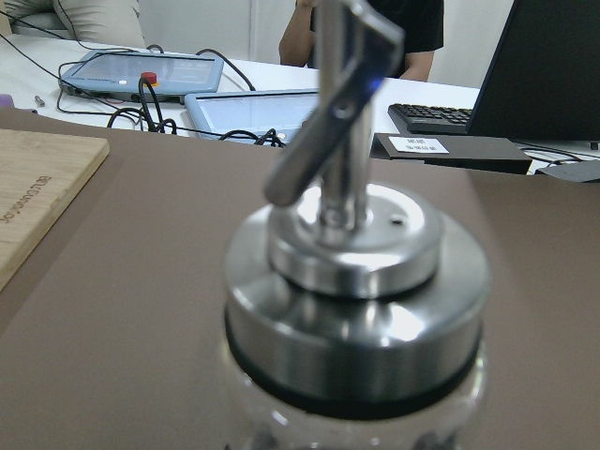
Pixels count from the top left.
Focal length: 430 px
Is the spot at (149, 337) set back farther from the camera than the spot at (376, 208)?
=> Yep
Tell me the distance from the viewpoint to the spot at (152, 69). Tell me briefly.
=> About 90.5 cm from the camera.
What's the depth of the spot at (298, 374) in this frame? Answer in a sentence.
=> That's 15.4 cm.
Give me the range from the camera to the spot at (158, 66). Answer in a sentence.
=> Its depth is about 93.2 cm.
